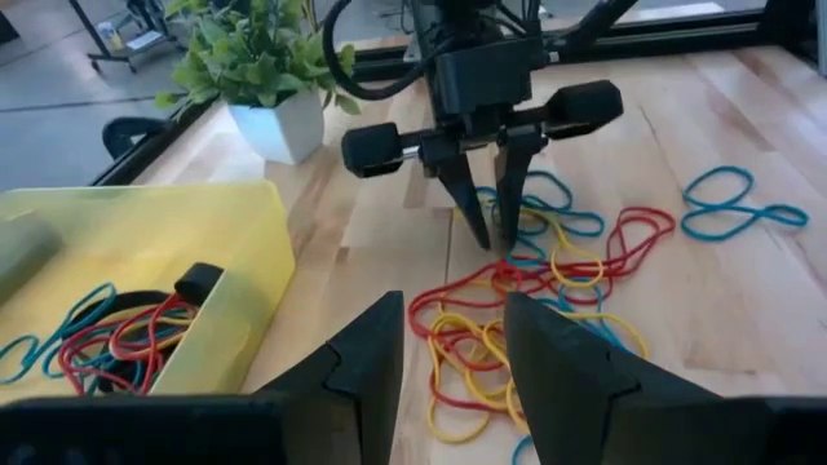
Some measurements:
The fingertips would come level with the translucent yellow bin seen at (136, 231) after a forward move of 23 centimetres.
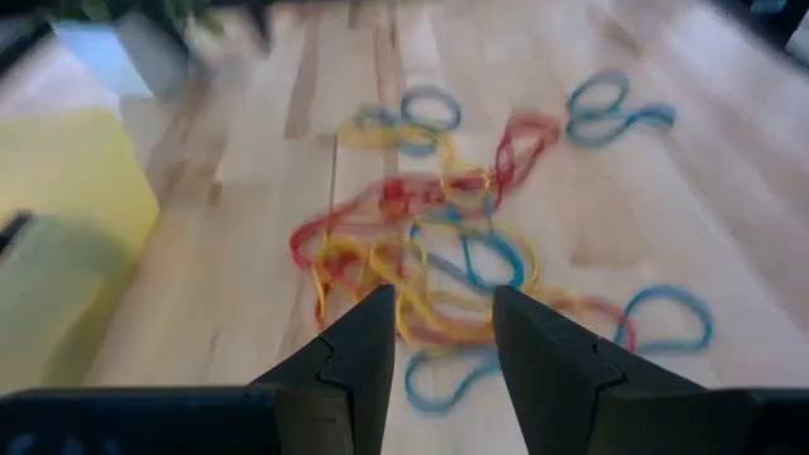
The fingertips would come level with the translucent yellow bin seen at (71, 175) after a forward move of 9 centimetres.
